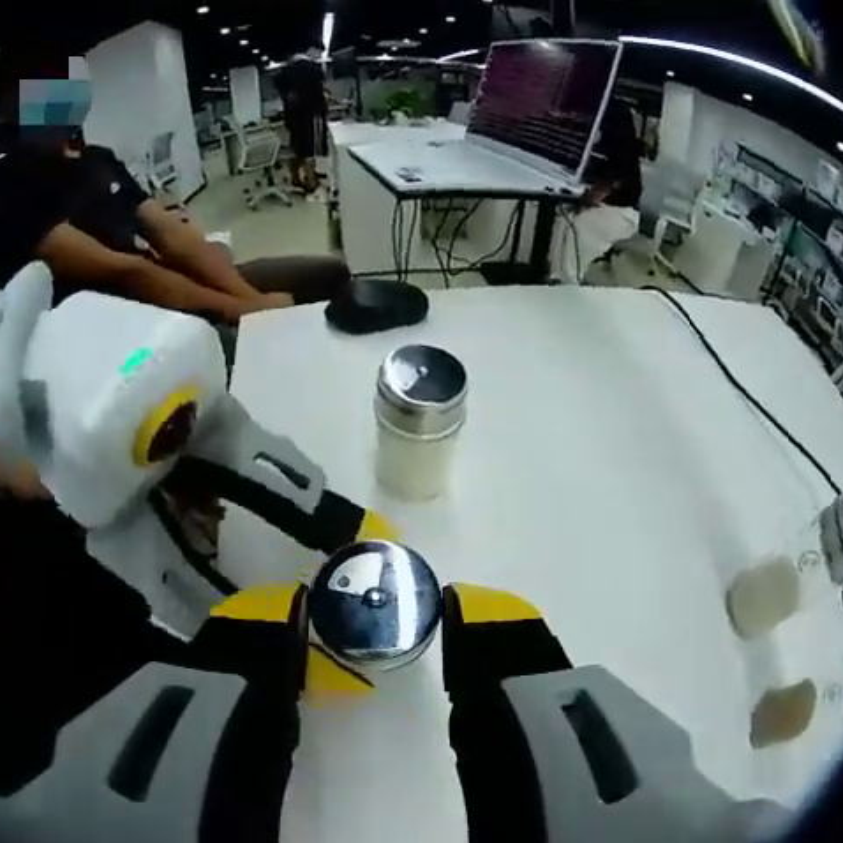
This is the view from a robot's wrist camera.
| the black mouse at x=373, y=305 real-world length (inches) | 3.9 |
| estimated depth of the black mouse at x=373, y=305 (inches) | 13.5 |
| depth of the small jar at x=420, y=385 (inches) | 6.8 |
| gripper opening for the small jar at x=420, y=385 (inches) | 1.7 |
